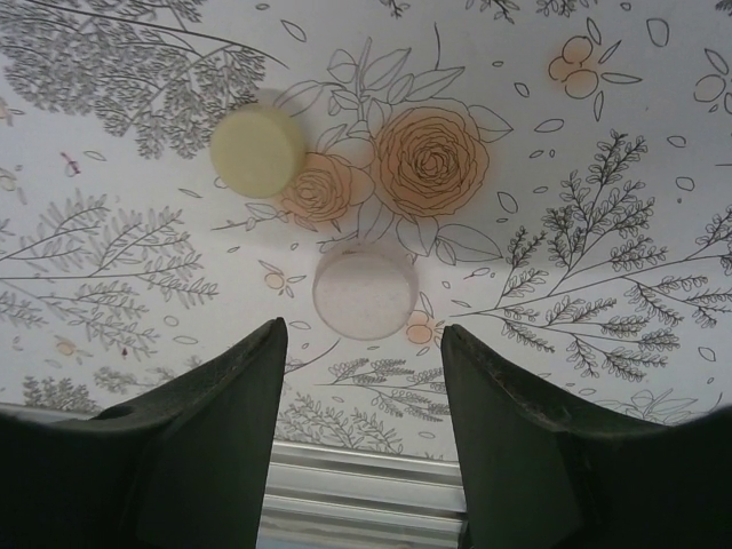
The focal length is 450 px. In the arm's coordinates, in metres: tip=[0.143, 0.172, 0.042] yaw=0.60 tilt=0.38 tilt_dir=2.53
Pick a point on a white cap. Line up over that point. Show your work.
White cap: pixel (364, 294)
Where the gripper would land: (371, 296)
Error right in the picture ≈ -0.003 m
Error up in the picture ≈ 0.001 m
Picture right, in the arm's axes = (cos(yaw), sin(yaw)) = (cos(0.60), sin(0.60)) = (0.825, 0.565)
Picture up, in the arm's axes = (-sin(yaw), cos(yaw)) = (-0.565, 0.825)
Move = error right × picture right + error up × picture up = -0.003 × (0.825, 0.565) + 0.001 × (-0.565, 0.825) = (-0.003, -0.001) m
New position = tip + move = (0.143, 0.172) + (-0.003, -0.001) = (0.140, 0.171) m
Length of the move = √((-0.003)² + (-0.001)²) = 0.003 m
Already lined up (within 0.02 m)? 0.003 < 0.02, so yes
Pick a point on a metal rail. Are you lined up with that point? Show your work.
Metal rail: pixel (366, 492)
Where the gripper would land: (371, 296)
Error right in the picture ≈ -0.004 m
Error up in the picture ≈ -0.138 m
Picture right, in the arm's axes = (cos(yaw), sin(yaw)) = (cos(0.60), sin(0.60)) = (0.825, 0.565)
Picture up, in the arm's axes = (-sin(yaw), cos(yaw)) = (-0.565, 0.825)
Move = error right × picture right + error up × picture up = -0.004 × (0.825, 0.565) + (-0.138) × (-0.565, 0.825) = (0.075, -0.116) m
New position = tip + move = (0.143, 0.172) + (0.075, -0.116) = (0.218, 0.056) m
Length of the move = √(0.075² + (-0.116)²) = 0.138 m
Lined up (within 0.02 m)? 0.138 ≥ 0.02, so no
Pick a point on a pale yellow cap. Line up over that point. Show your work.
Pale yellow cap: pixel (257, 150)
Where the gripper would land: (371, 296)
Error right in the picture ≈ -0.037 m
Error up in the picture ≈ 0.053 m
Picture right, in the arm's axes = (cos(yaw), sin(yaw)) = (cos(0.60), sin(0.60)) = (0.825, 0.565)
Picture up, in the arm's axes = (-sin(yaw), cos(yaw)) = (-0.565, 0.825)
Move = error right × picture right + error up × picture up = -0.037 × (0.825, 0.565) + 0.053 × (-0.565, 0.825) = (-0.060, 0.023) m
New position = tip + move = (0.143, 0.172) + (-0.060, 0.023) = (0.083, 0.195) m
Length of the move = √((-0.060)² + 0.023²) = 0.064 m
Already lined up (within 0.02 m)? 0.064 ≥ 0.02, so no
